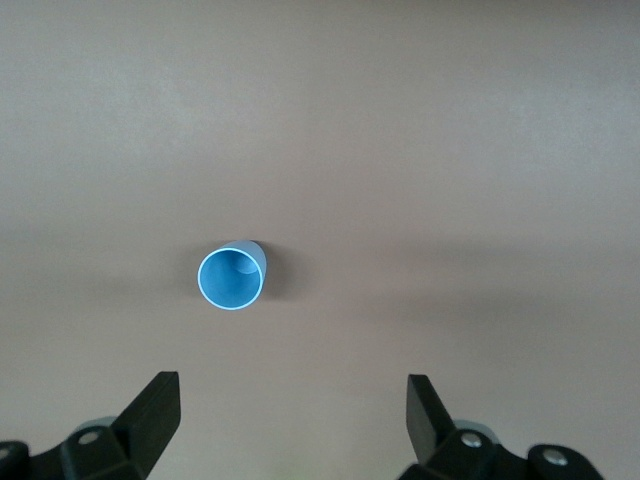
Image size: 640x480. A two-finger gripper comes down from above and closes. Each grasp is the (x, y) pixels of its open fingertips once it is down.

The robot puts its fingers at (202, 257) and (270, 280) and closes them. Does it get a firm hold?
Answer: Yes

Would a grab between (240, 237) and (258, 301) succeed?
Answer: Yes

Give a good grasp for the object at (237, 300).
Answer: [[206, 251], [263, 294]]

